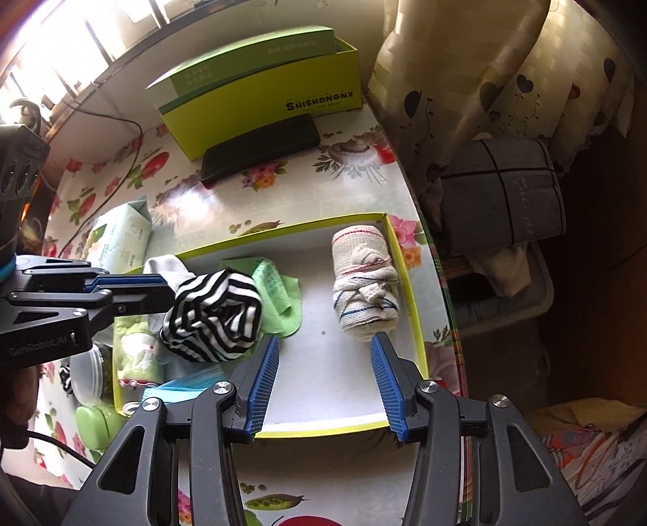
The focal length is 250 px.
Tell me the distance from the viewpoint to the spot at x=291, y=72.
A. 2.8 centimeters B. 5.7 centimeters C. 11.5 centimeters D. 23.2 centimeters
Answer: D.
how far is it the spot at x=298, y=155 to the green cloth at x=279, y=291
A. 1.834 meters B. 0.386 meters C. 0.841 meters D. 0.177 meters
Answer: D.
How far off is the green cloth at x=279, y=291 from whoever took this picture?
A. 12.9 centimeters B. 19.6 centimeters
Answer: B.
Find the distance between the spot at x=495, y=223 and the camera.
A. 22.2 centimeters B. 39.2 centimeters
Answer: B.
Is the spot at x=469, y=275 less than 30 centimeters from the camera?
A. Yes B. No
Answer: B.
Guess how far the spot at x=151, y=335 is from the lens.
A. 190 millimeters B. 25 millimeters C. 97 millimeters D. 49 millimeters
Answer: A.
